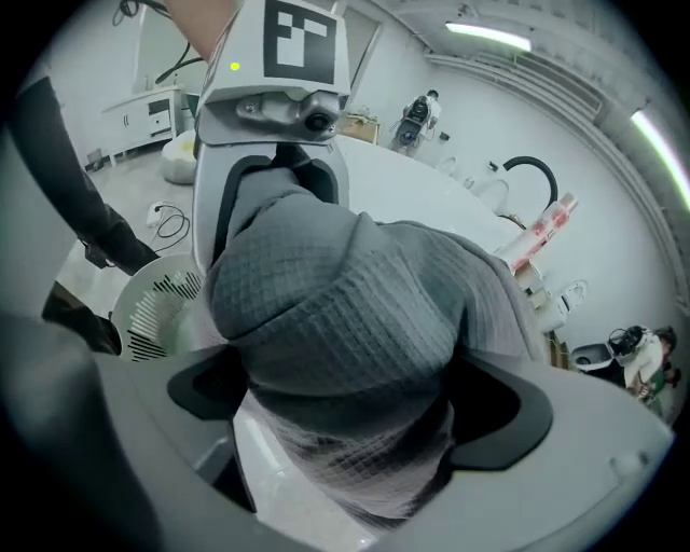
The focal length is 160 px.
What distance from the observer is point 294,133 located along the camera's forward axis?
0.115m

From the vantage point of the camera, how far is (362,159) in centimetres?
62.7

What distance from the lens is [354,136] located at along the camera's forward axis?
4.963 ft

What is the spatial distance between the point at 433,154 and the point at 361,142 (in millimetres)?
3269

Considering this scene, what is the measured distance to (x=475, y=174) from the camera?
7.179 ft

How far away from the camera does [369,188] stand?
0.711m

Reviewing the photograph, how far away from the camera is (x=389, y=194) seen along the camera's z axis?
0.751 metres

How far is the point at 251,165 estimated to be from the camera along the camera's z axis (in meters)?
0.111

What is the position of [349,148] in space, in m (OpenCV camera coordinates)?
(0.017, -0.489, 0.561)

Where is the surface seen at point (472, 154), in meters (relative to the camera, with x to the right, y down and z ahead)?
(2.280, -2.087, 2.110)

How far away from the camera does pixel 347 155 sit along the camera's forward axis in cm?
58.0

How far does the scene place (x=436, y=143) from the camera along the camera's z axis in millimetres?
2557

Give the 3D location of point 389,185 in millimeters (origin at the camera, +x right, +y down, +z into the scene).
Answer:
(220, -424, 747)
